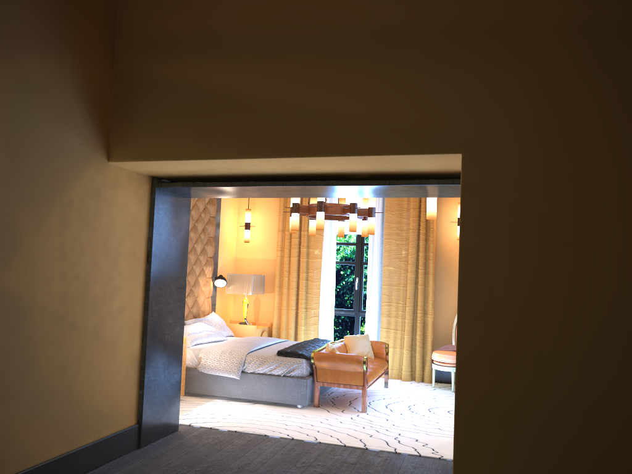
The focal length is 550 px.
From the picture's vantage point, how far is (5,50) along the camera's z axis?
3.10 metres

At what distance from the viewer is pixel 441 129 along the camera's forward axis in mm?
3304

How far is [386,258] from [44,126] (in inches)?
215

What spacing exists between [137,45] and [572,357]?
139 inches

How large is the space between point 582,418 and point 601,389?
19 cm

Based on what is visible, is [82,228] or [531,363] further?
[82,228]

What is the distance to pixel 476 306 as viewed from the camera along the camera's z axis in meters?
3.18

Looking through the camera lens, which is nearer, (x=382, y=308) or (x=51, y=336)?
(x=51, y=336)

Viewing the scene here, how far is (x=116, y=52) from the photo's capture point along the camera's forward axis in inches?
158

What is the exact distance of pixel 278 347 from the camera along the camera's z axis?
6.62 meters

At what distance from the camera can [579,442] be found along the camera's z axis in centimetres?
298

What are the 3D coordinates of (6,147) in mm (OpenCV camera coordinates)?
(-1766, -578, 3122)

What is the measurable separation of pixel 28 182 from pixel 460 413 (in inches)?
114

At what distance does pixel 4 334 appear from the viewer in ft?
10.3

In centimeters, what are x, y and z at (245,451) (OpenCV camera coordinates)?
(-57, 164, 443)

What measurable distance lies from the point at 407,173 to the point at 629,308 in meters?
1.66

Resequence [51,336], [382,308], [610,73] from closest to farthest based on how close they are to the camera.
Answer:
[610,73] < [51,336] < [382,308]

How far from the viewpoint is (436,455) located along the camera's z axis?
4.50 m

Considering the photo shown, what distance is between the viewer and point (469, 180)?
3.24 m

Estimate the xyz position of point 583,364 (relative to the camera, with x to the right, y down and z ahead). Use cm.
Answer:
(147, 64, 300)

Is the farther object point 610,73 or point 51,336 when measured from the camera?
point 51,336

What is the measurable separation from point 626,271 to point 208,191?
3.11 meters

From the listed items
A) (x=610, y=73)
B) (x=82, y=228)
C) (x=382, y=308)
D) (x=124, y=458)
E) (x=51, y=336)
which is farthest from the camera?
(x=382, y=308)
